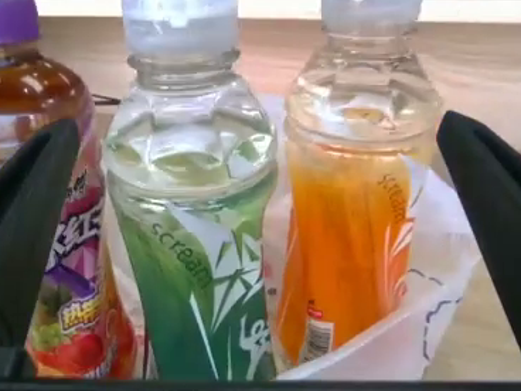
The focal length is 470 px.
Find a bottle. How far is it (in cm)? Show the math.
Pixel: (191, 166)
Edges: (105, 163), (275, 163)
Apparent size = 275 - 105 = 170 px
Physical size ~ 6.0 cm
Distance from the camera = focal length * physical size / apparent size = 470 * 6.0 / 170 = 16.6 cm
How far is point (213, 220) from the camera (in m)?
0.16
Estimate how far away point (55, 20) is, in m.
0.59
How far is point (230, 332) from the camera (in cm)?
18.2
